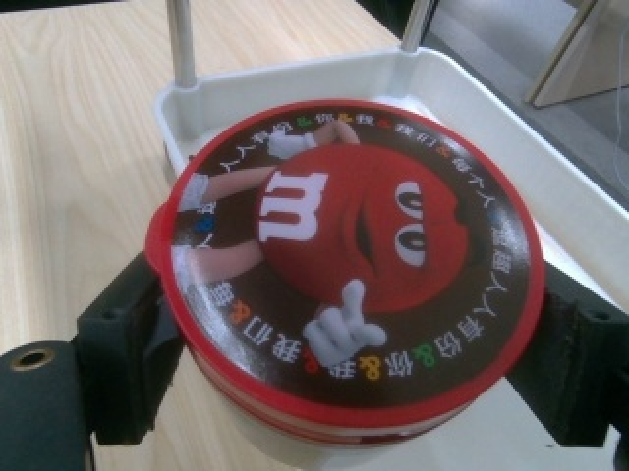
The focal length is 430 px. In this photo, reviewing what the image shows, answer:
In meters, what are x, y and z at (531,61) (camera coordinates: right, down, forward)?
(0.778, -0.625, 1.572)

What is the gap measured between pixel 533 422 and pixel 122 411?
0.632ft

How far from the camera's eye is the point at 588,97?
1505mm

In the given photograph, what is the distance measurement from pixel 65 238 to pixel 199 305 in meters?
0.235

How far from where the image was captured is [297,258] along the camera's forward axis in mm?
74

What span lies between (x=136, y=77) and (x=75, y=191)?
143 millimetres

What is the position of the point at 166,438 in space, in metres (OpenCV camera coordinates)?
(-0.071, 0.097, 0.199)

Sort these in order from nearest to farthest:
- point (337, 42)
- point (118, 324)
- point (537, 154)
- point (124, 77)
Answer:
point (118, 324) → point (537, 154) → point (124, 77) → point (337, 42)

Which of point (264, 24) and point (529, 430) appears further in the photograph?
point (264, 24)

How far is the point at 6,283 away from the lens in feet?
0.774

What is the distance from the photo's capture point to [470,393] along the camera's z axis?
0.214 feet

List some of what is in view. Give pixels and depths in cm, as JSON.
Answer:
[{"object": "cartoon lid", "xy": [346, 252], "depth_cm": 7.6}]

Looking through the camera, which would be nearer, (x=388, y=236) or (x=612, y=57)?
(x=388, y=236)

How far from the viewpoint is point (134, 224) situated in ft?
0.896

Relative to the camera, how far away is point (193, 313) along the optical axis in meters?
0.068

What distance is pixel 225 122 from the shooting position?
0.911 feet

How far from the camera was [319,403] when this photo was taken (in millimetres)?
62

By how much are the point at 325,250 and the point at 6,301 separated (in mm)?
236
